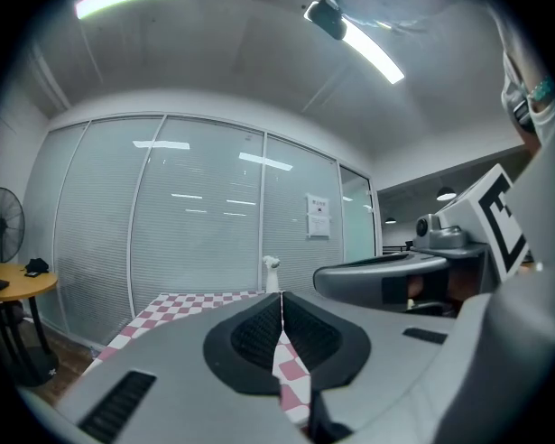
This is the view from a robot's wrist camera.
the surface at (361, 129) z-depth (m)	2.29
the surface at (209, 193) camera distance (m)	1.08
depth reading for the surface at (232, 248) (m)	1.09
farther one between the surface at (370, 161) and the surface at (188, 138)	surface at (370, 161)
